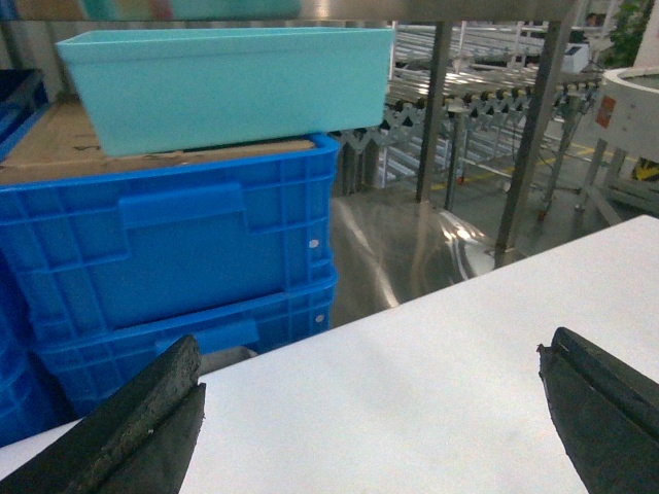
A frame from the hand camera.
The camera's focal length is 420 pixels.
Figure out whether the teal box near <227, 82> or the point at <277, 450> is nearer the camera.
the point at <277, 450>
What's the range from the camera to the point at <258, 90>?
45.2 cm
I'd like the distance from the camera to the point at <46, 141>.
45.4 cm
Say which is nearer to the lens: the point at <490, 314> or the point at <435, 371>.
the point at <435, 371>
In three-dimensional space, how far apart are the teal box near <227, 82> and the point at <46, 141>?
21.0 cm
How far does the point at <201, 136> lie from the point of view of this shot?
45.2 cm
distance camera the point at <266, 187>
44.1 cm
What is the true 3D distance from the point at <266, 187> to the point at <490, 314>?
32.4 cm
